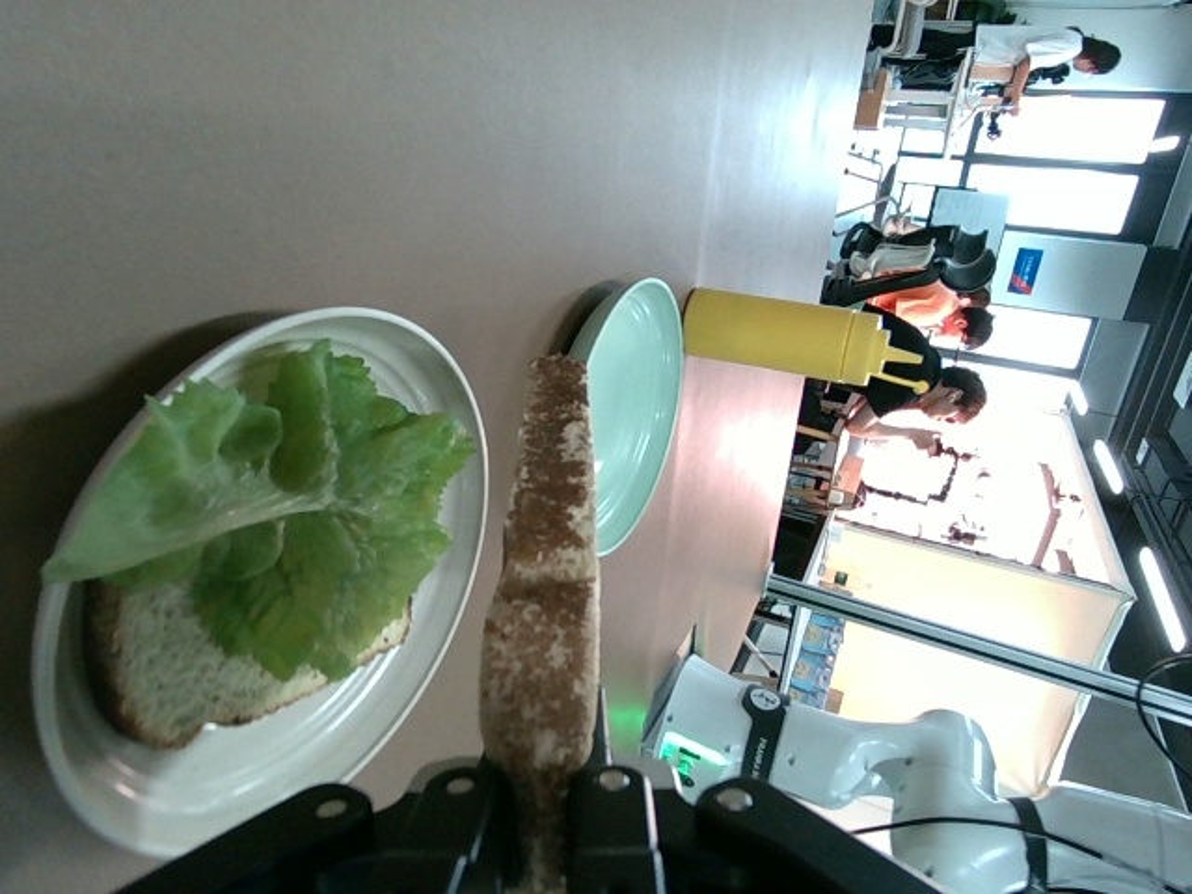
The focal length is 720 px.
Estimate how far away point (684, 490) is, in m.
0.799
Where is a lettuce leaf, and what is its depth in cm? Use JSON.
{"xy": [291, 503], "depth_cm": 22.2}
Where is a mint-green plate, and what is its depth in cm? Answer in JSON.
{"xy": [630, 339], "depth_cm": 53.4}
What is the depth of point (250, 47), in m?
0.221
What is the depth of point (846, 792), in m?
0.842
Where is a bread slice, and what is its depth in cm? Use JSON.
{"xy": [541, 660], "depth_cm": 12.1}
